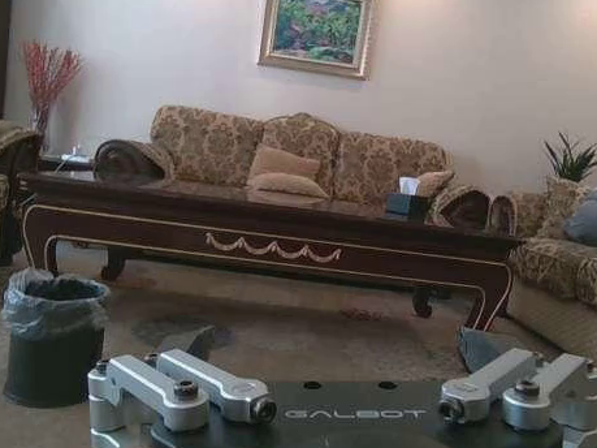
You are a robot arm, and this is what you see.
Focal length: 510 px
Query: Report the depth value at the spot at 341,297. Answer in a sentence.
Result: The spot at 341,297 has a depth from the camera of 2.68 metres.
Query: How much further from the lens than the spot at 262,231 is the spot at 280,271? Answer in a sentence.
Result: In this image, the spot at 280,271 is behind the spot at 262,231 by roughly 1.11 metres.
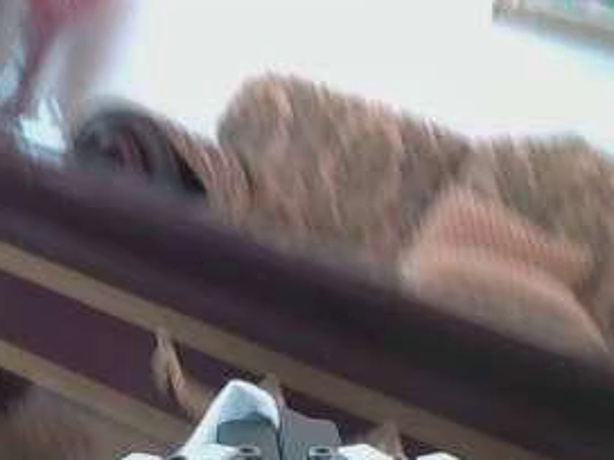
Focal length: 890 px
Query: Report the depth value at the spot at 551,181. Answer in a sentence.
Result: The spot at 551,181 has a depth from the camera of 2.54 metres.
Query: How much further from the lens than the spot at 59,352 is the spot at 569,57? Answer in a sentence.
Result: In this image, the spot at 569,57 is behind the spot at 59,352 by roughly 2.00 metres.
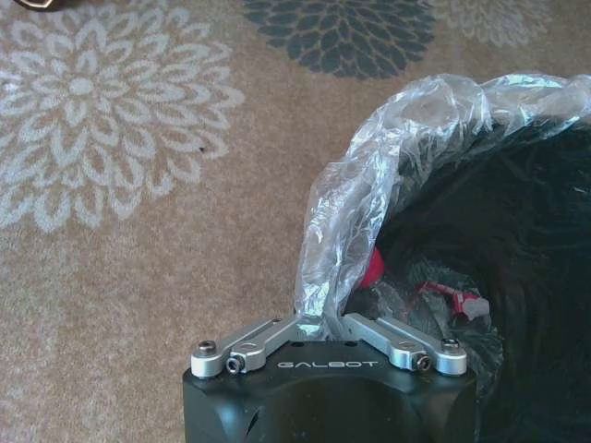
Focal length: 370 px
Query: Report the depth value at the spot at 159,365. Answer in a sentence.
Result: The spot at 159,365 has a depth from the camera of 0.40 metres.
